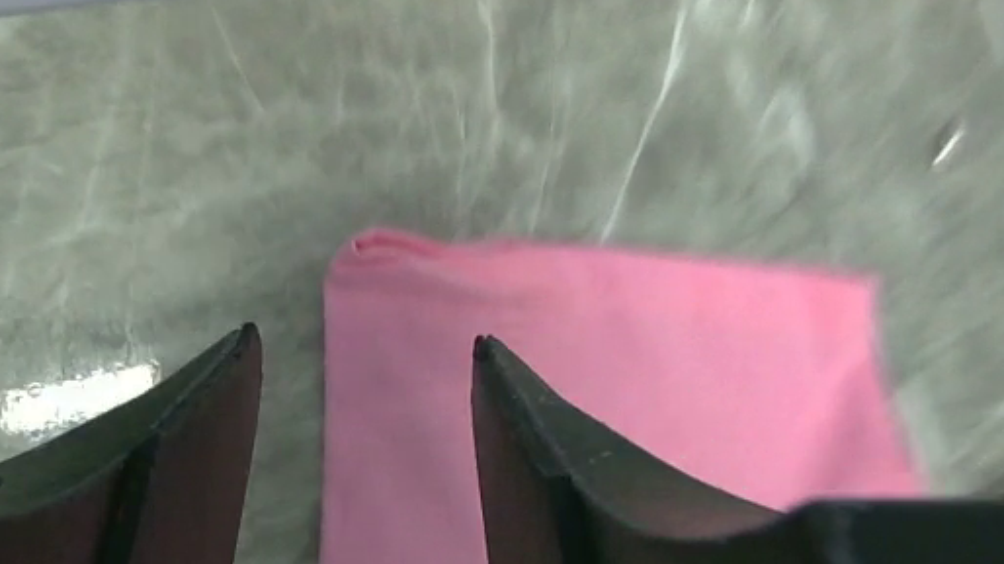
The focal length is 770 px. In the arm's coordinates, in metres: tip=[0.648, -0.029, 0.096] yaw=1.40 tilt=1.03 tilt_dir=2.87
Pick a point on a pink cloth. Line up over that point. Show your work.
Pink cloth: pixel (735, 371)
Where the gripper would land: (332, 357)
Error right in the image ≈ 0.131 m
Error up in the image ≈ -0.002 m
Image right, in the arm's axes = (cos(yaw), sin(yaw)) = (cos(1.40), sin(1.40)) = (0.170, 0.985)
Image up, in the arm's axes = (-sin(yaw), cos(yaw)) = (-0.985, 0.170)
Move = error right × image right + error up × image up = 0.131 × (0.170, 0.985) + (-0.002) × (-0.985, 0.170) = (0.024, 0.129) m
New position = tip + move = (0.648, -0.029) + (0.024, 0.129) = (0.672, 0.100) m
Distance to move = √(0.024² + 0.129²) = 0.131 m
Already lined up (within 0.02 m)? 0.131 ≥ 0.02, so no
